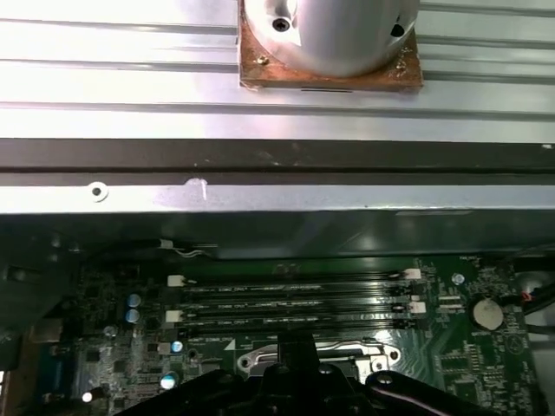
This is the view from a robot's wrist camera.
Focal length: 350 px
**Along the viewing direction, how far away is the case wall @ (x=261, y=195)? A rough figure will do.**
~8 cm

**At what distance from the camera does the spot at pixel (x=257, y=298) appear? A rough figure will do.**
~22 cm

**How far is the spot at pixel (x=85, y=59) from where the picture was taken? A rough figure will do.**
~27 cm

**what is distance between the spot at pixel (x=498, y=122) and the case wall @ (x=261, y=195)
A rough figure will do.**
~30 cm

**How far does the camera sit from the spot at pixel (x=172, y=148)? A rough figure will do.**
~8 cm

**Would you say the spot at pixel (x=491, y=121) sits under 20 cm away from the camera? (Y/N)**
N

